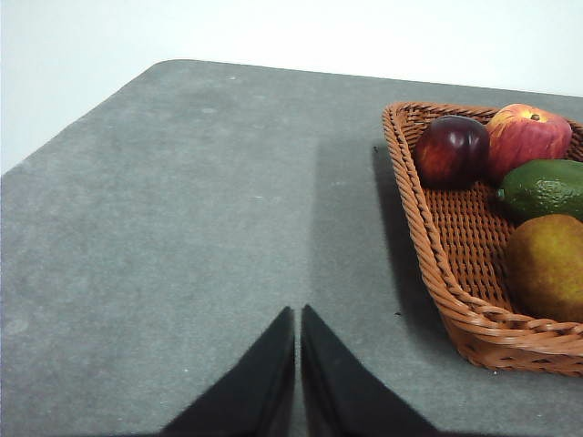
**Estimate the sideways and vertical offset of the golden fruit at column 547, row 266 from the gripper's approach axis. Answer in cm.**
Right: 14.9 cm / down: 4.4 cm.

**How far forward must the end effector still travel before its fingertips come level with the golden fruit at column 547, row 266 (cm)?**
12.0 cm.

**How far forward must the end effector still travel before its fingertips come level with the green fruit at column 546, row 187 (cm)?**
19.4 cm.

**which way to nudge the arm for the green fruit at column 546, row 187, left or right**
Right.

